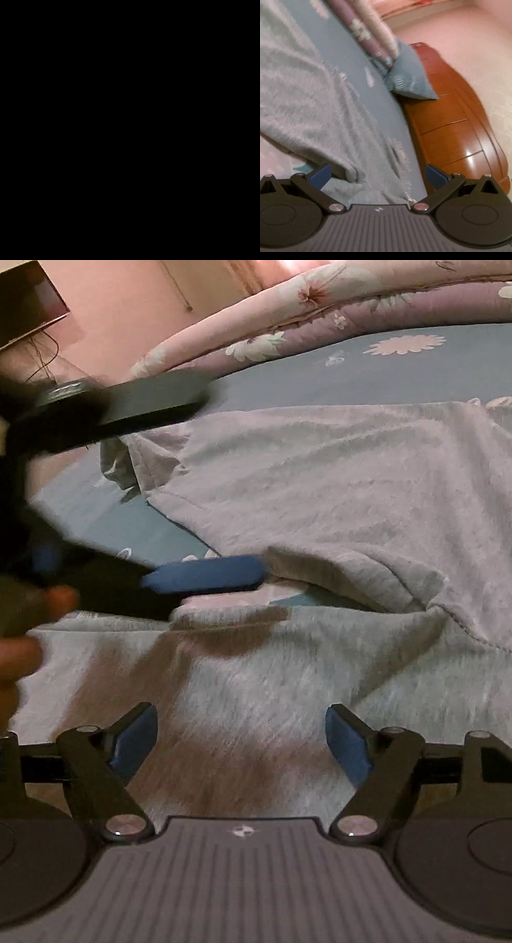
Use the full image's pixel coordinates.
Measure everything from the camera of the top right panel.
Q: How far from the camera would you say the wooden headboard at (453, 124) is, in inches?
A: 36.6 in
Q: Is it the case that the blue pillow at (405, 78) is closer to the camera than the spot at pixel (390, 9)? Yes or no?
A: yes
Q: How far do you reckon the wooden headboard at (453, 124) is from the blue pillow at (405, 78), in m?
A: 0.461 m
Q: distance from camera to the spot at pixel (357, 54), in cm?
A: 60.7 cm
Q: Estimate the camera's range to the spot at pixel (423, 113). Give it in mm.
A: 1021 mm
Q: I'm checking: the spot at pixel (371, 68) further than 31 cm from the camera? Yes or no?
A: yes
